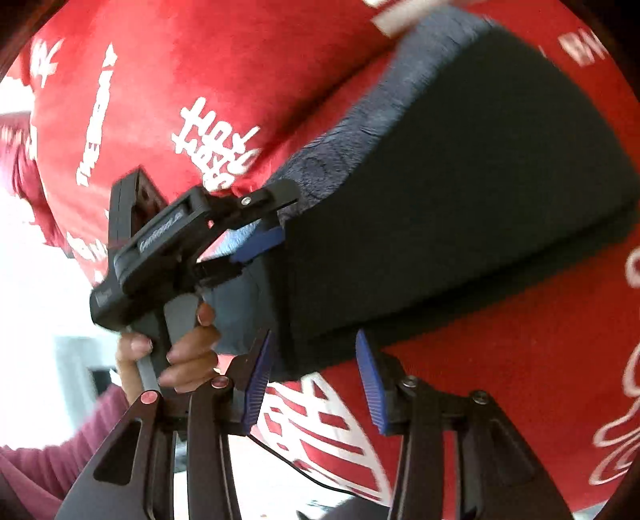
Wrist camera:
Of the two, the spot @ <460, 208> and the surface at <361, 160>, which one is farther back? the surface at <361, 160>
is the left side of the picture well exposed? no, the bright area on the left is blown out to nearly white.
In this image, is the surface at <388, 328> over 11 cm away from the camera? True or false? true
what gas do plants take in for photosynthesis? carbon dioxide
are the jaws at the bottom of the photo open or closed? they're open
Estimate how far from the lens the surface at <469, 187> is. 10.7 cm
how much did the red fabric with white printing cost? there's no way to tell its price from the photo.
